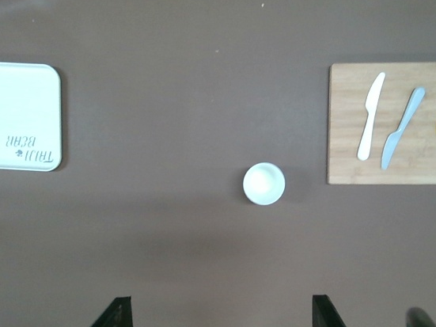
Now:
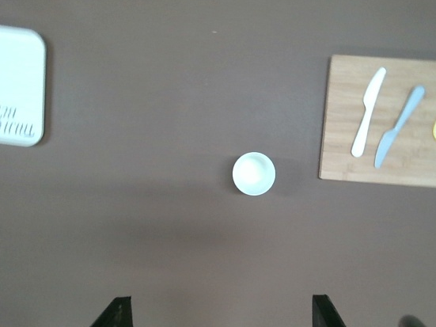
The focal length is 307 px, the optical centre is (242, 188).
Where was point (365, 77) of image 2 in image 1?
[365, 83]
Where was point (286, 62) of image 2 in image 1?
[288, 74]
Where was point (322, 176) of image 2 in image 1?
[330, 182]
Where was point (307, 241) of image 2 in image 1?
[320, 245]
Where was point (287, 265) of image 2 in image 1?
[302, 270]
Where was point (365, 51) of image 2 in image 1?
[363, 58]
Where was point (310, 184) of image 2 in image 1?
[319, 190]
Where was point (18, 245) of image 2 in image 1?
[43, 266]
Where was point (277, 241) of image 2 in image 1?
[291, 248]
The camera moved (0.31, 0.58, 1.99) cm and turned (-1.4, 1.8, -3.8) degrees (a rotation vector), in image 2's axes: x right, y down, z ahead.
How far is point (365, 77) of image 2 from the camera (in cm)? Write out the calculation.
Match in image 1: (365, 83)
Lens distortion: small
With the camera's turn undone = (365, 83) rotated by (1.4, -1.8, 3.8) degrees = (362, 84)
Parallax in y = 84 - 77 = 7 px, too small to triangulate
Estimated depth ≈ 58.6 cm
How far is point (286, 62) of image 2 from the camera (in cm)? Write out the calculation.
Match in image 1: (288, 74)
Lens distortion: small
With the camera's turn undone = (288, 74) rotated by (1.4, -1.8, 3.8) degrees = (286, 69)
Parallax in y = 69 - 62 = 7 px, too small to triangulate
Estimated depth ≈ 59.6 cm
